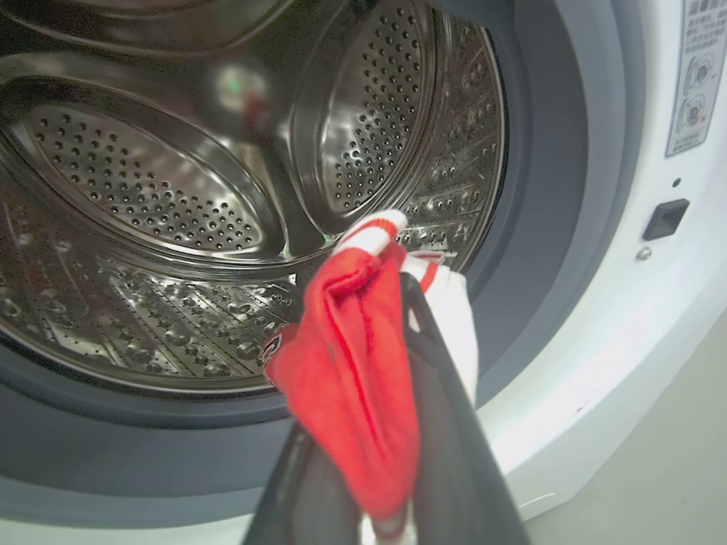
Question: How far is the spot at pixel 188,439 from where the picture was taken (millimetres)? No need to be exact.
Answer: 241 mm, roughly.

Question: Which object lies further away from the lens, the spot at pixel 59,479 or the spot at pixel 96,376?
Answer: The spot at pixel 96,376 is more distant.

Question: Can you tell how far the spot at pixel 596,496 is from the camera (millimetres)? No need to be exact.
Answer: 505 mm from the camera.

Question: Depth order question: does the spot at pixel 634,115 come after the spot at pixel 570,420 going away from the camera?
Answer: No.

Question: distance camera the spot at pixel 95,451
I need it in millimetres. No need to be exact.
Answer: The depth is 199 mm.

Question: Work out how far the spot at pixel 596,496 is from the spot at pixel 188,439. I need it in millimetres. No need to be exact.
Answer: approx 555 mm

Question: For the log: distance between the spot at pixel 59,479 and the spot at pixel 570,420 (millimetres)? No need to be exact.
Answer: Approximately 327 mm.

